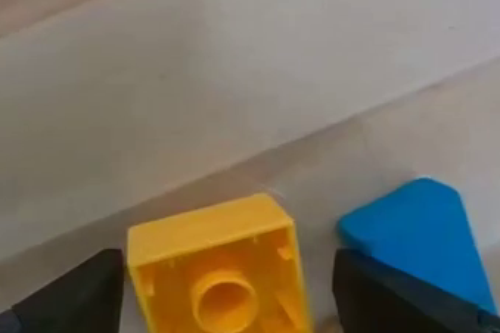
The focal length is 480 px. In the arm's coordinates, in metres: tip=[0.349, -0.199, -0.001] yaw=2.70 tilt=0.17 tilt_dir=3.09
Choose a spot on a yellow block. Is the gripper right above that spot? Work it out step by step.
Yellow block: at (214, 261)
Going straight down, the gripper lands at: (231, 267)
Offset right in the picture ≈ -0.006 m
Offset up in the picture ≈ 0.007 m
Picture right, in the arm's axes = (cos(yaw), sin(yaw)) = (cos(2.70), sin(2.70)) = (-0.904, 0.427)
Picture up, in the arm's axes = (-sin(yaw), cos(yaw)) = (-0.427, -0.904)
Move = offset right * picture right + offset up * picture up = -0.006 * (-0.904, 0.427) + 0.007 * (-0.427, -0.904) = (0.002, -0.009) m
Target = tip + move = (0.349, -0.199) + (0.002, -0.009) = (0.351, -0.208) m
Distance to move = sqrt(0.002^2 + (-0.009)^2) = 0.009 m
Lined up (within 0.02 m)? 0.009 < 0.02, so yes
